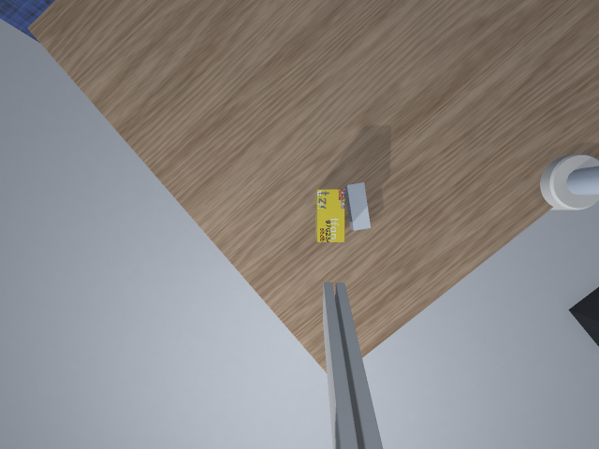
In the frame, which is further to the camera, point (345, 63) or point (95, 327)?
point (95, 327)

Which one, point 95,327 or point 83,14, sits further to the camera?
point 95,327

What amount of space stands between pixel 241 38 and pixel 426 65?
1.018ft

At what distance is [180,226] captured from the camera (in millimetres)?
1287

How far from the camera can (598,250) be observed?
1.237 metres

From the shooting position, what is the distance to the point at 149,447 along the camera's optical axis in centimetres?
136.5

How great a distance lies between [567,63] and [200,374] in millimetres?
1683

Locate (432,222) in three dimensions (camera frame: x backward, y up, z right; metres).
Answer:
(-0.439, 0.004, 0.229)

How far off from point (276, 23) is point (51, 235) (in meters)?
1.560

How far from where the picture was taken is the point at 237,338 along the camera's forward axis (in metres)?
1.314

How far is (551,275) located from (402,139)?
54.86 inches

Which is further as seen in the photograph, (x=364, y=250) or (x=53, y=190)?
(x=53, y=190)

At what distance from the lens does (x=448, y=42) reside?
0.420m

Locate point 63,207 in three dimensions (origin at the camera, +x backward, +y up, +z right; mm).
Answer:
(-1297, 88, -1198)

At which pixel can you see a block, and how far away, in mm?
[357, 207], 412 mm

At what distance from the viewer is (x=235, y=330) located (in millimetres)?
1312

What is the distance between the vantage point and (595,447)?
4.256ft

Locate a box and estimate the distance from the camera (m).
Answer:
(329, 214), 0.357 m

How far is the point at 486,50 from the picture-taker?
0.420 m
